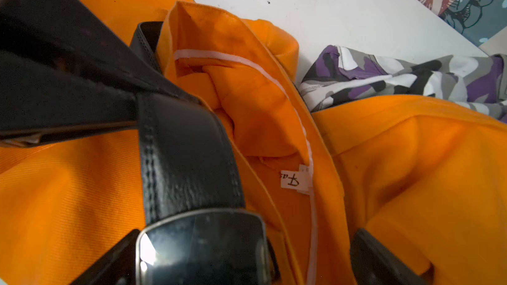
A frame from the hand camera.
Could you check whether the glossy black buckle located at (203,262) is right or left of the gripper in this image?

left

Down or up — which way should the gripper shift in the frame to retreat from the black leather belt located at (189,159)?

down

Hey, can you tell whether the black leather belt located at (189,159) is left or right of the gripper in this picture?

left

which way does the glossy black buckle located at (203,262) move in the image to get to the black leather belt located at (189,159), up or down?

up

